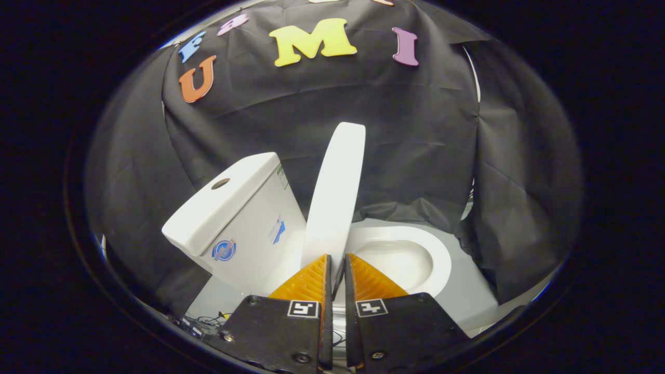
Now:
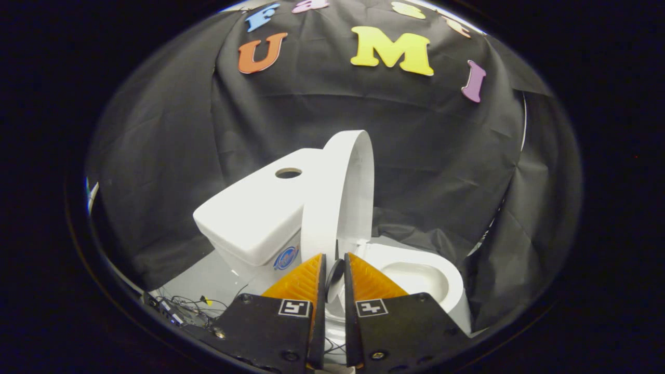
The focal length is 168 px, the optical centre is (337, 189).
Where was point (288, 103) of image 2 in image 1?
[234, 119]
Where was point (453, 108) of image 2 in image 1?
[391, 77]
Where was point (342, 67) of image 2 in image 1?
[270, 71]
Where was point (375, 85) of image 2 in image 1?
[305, 79]
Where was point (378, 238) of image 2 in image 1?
[363, 222]
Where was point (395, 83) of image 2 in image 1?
[323, 71]
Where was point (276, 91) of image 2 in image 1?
[221, 111]
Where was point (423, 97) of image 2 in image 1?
[355, 76]
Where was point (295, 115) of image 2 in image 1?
[244, 127]
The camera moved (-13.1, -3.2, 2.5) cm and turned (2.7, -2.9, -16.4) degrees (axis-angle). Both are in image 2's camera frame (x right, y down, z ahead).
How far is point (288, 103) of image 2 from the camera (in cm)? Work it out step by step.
In image 1: (234, 119)
Lens distortion: too large to triangulate
Estimated depth ≈ 75.6 cm
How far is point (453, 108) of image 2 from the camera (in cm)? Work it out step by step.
In image 1: (391, 77)
Lens distortion: too large to triangulate
Estimated depth ≈ 59.3 cm
